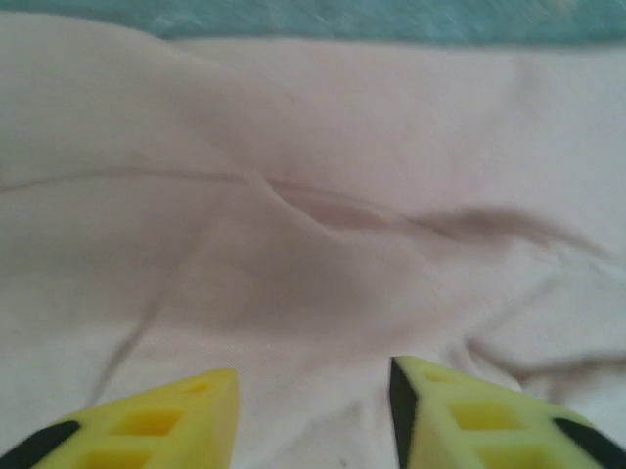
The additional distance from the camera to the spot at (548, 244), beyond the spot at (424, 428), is 99 mm.
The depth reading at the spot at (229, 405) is 80 mm.
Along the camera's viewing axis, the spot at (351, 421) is 155 mm out.
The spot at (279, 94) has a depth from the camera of 144 mm.
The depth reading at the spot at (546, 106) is 162 mm.
